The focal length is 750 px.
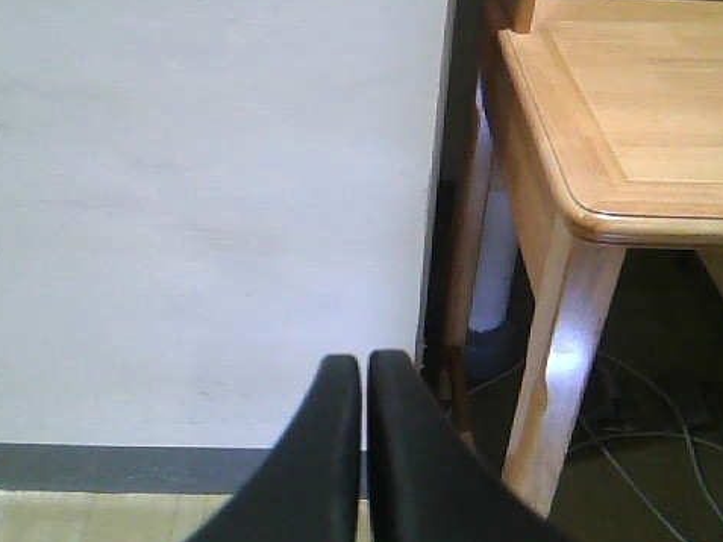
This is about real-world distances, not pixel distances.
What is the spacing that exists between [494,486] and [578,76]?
626 mm

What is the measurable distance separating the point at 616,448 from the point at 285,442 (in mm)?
1169

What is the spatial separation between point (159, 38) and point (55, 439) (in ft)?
2.18

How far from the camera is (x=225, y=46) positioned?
71.5 centimetres

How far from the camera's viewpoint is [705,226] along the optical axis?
1.522 feet

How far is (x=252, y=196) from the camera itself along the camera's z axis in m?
0.83

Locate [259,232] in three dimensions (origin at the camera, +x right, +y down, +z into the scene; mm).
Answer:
(-117, -45, 864)

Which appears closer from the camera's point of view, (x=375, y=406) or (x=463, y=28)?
(x=375, y=406)

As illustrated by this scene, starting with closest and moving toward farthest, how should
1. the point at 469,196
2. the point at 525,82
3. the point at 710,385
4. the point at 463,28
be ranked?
the point at 525,82 < the point at 463,28 < the point at 469,196 < the point at 710,385

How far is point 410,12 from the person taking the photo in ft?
2.28

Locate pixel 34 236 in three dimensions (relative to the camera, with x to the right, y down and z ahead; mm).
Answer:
(-375, -40, 866)

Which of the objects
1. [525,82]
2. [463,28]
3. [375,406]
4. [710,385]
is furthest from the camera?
[710,385]

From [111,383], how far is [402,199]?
490mm

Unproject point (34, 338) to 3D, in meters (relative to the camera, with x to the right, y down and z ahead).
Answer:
(-0.418, 0.085, 0.974)

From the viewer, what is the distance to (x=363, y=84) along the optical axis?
742 mm

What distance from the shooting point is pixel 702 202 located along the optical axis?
0.48 m

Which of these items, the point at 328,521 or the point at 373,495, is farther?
the point at 373,495

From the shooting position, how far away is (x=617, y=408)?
1.21 metres

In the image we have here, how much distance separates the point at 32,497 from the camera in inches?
46.26

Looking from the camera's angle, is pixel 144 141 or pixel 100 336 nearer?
pixel 144 141

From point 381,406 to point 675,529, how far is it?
1.12 meters

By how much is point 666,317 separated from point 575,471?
38.4cm

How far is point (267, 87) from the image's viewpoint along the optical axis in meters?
0.74
